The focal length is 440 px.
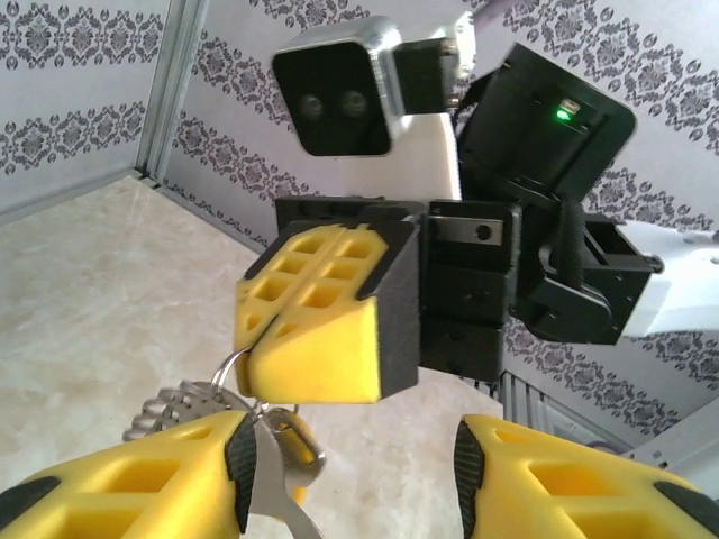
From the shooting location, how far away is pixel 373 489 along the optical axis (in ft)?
1.594

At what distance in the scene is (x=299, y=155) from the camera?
0.709m

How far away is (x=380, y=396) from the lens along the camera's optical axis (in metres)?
0.132

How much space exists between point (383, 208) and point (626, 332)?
0.610 feet

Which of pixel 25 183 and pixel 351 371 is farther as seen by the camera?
pixel 25 183

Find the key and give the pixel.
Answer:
(272, 494)

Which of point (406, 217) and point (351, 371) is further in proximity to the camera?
point (406, 217)

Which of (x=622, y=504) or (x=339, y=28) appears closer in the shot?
(x=622, y=504)

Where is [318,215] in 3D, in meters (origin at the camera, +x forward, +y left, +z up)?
(0.184, 0.014, 0.024)

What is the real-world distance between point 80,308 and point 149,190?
0.899 feet

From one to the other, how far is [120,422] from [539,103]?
433 millimetres

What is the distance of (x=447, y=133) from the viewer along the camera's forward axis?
0.528 feet

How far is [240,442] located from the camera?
0.084 metres

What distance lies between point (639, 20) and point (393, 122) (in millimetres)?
540

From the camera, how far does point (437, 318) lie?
0.172 metres

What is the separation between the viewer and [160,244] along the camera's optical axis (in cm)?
62.1

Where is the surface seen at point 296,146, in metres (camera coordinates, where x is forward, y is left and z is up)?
(0.704, 0.089, 0.202)

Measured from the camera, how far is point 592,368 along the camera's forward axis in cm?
72.9
